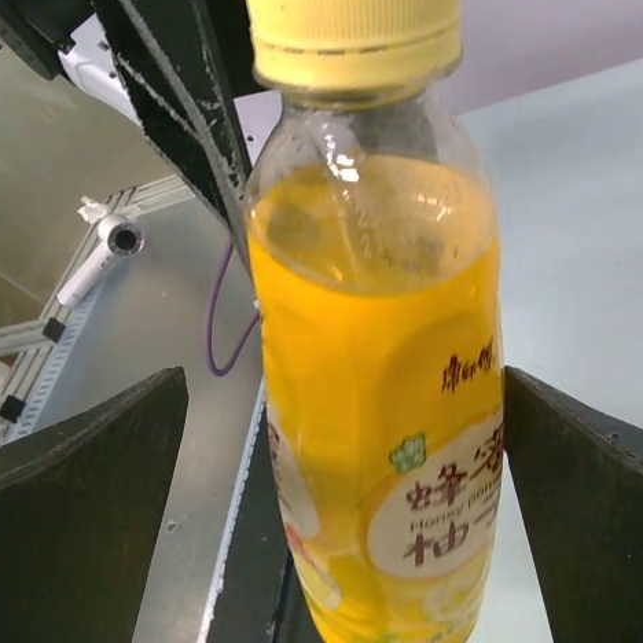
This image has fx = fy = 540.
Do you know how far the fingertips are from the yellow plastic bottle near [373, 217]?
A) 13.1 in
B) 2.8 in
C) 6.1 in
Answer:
B
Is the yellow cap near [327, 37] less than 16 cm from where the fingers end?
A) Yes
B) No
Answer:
A
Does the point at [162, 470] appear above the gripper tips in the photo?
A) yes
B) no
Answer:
B
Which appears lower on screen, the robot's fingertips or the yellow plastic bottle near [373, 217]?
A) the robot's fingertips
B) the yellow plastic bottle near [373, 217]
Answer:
A
